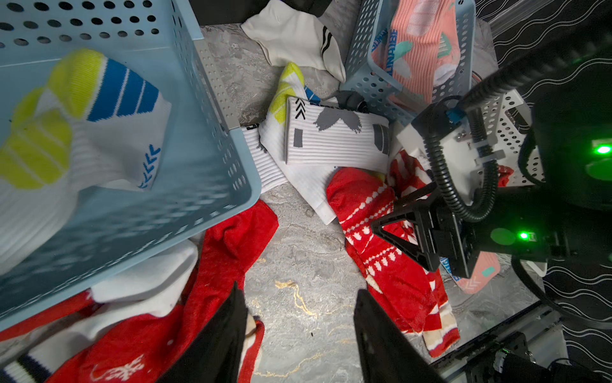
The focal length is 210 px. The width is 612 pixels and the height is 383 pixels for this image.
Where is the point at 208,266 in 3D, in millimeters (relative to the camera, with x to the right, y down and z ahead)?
(-91, 78, 209)

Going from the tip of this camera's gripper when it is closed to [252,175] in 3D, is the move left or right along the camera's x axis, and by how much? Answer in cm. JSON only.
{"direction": "left", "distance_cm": 4.3}

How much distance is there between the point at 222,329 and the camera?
7.1 cm

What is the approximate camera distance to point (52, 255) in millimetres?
189

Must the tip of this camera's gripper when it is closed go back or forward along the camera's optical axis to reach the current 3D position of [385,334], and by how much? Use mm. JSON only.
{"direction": "back", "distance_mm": 28}

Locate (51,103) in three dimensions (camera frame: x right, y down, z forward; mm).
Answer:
(-186, -54, 159)

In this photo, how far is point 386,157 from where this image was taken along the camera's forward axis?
31.0 centimetres

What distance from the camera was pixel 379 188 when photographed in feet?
0.931

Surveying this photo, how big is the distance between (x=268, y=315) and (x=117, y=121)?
240 millimetres

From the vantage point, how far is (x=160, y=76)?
0.245 meters

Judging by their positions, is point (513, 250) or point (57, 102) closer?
point (57, 102)

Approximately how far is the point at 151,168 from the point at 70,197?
0.059m

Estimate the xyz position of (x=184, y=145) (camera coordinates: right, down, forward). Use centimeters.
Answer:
(-13.3, -3.8, 24.5)

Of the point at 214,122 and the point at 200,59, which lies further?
the point at 214,122

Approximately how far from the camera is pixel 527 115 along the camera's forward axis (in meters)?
0.458

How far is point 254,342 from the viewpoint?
235 mm

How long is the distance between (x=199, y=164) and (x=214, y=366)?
0.216 metres

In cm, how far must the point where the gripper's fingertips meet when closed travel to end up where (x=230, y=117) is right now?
15.2

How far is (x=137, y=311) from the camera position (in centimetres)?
17.1

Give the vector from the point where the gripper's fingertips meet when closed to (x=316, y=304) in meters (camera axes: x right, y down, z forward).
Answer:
(0.019, 0.104, 0.191)

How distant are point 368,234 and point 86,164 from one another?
291mm

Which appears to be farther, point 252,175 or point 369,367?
point 252,175

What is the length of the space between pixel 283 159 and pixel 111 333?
213 millimetres

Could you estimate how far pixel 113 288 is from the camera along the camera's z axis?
0.169 m

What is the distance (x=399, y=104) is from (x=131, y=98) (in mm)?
328

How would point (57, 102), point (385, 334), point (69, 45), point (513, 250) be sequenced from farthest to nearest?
point (69, 45)
point (513, 250)
point (57, 102)
point (385, 334)

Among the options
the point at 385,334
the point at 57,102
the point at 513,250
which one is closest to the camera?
the point at 385,334
